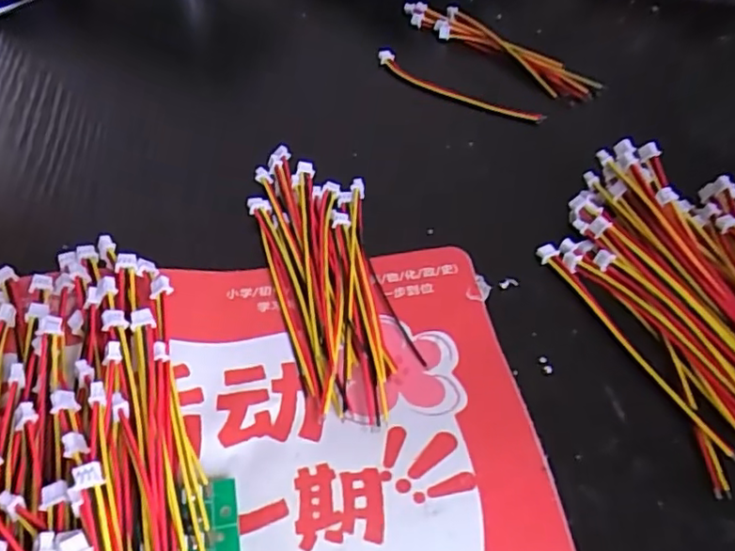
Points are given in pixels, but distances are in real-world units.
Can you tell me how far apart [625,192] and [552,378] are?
0.208ft

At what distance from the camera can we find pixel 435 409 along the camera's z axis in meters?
0.147

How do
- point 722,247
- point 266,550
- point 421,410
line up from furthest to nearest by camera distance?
point 722,247, point 421,410, point 266,550

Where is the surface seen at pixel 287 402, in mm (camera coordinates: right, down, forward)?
(-20, 31, 151)

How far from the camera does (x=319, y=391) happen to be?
15.3 cm

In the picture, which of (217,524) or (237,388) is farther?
(237,388)

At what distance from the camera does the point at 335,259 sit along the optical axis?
0.583ft

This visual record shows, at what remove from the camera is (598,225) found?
0.586 ft

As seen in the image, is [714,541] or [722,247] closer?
[714,541]

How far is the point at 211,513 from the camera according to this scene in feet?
0.427

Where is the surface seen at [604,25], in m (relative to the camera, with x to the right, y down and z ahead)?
(0.108, -0.113, 0.282)

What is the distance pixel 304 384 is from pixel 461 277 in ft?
0.177

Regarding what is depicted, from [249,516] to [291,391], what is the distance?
0.032 m

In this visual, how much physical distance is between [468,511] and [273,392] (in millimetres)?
54

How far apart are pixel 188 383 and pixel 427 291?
0.068 meters

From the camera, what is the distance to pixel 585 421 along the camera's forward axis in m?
0.151

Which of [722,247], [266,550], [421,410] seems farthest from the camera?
[722,247]

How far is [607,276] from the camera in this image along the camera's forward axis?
0.173 metres

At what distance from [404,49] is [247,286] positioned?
0.468ft

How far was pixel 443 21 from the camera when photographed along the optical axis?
0.254m

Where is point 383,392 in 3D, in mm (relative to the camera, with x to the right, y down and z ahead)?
(4, 28, 150)

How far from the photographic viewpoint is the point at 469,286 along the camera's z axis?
17.3 cm

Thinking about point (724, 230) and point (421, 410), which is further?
point (724, 230)
